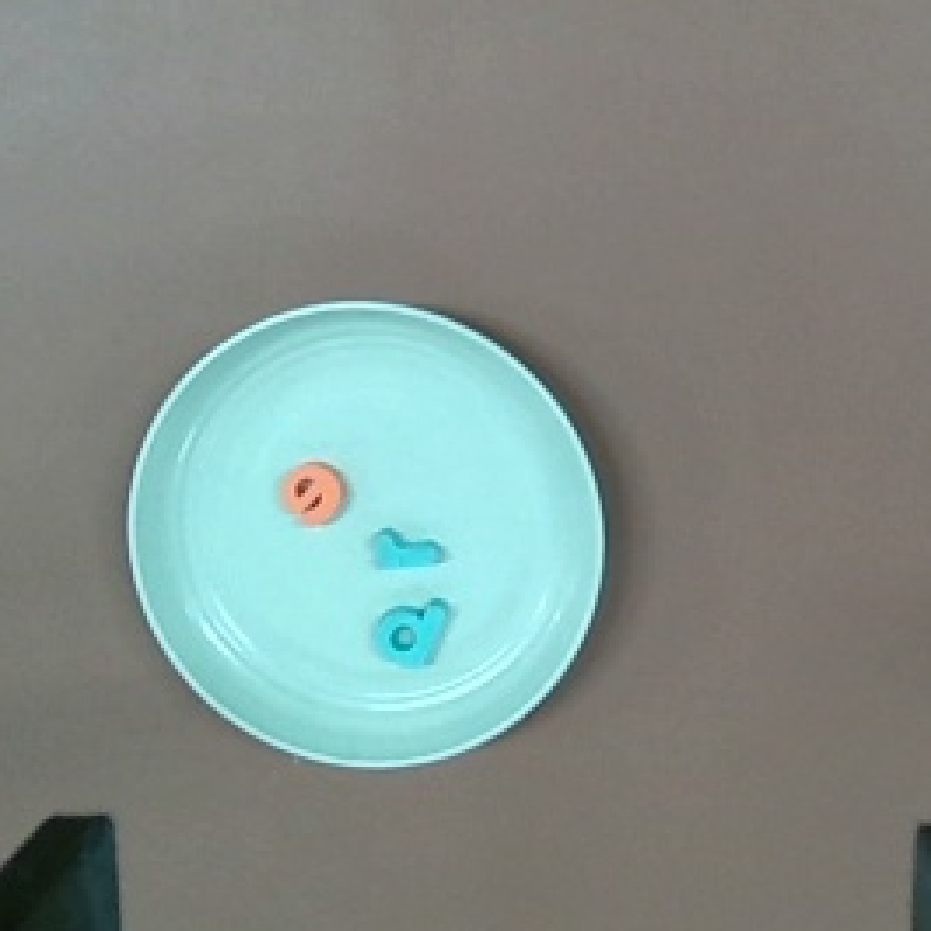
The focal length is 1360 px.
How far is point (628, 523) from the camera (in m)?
0.580
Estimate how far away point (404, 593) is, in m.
0.583
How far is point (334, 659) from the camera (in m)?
0.588
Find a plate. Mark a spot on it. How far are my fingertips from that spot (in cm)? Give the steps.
Where the fingertips would meet: pixel (528, 855), depth ≈ 16.4 cm
Plate: pixel (379, 610), depth ≈ 58.5 cm
Forward = object depth - fingertip depth = 58.5 - 16.4 = 42.1 cm
Right of the fingertips ≈ -9.2 cm
Down from the fingertips ≈ 4.7 cm
Straight-line distance = √(forward² + right² + down²) = √(42.1² + (-9.2)² + 4.7²) = 43.3 cm
